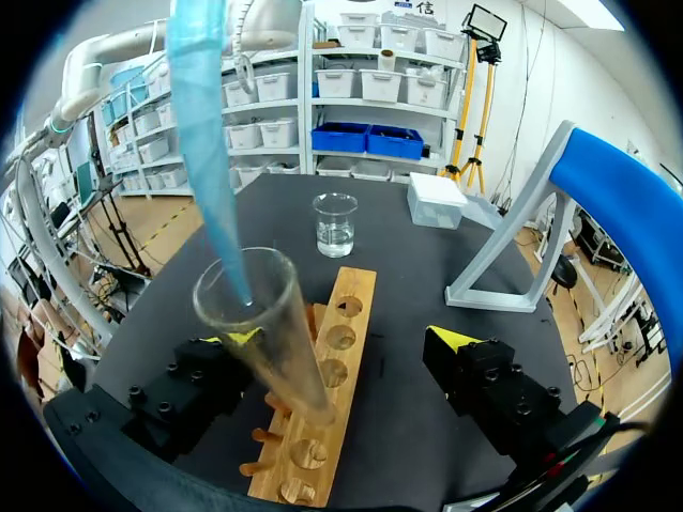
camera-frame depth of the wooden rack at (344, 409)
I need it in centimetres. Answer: approximately 12.0 cm
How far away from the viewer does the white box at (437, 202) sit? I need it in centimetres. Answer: approximately 39.1 cm
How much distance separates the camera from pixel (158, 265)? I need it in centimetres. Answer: approximately 138.3 cm
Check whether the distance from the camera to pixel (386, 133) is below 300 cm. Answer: yes
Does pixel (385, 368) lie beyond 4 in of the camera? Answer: yes
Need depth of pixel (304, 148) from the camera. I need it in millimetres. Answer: approximately 1670 mm
